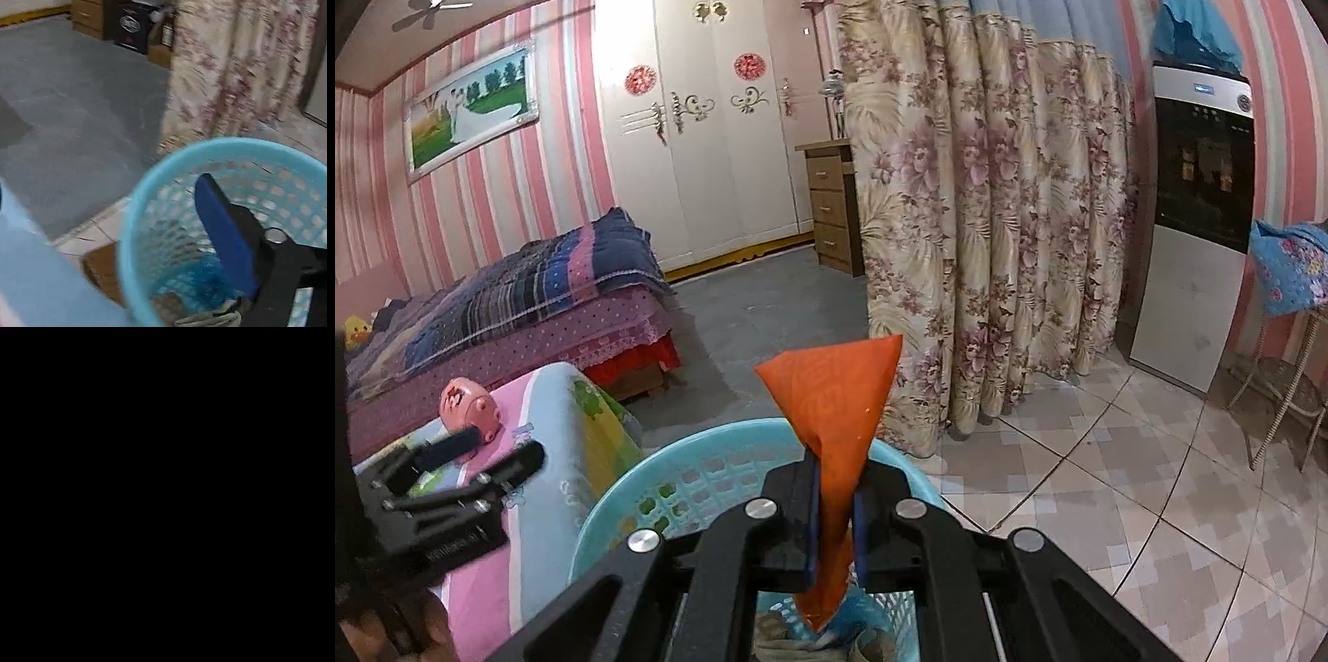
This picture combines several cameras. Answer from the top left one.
> Estimate how far from the lens the spot at <8, 65> is. Measure in centimeters.
~140.5 cm
> Which lies at the greater depth: the spot at <107, 50> or the spot at <221, 219>?
The spot at <107, 50>
> Depth reading at the spot at <187, 139>, in centimeters?
~80.6 cm
> Is the spot at <276, 35> nearer to the point the photo was taken from than the spot at <37, 308>? (Y/N)
N
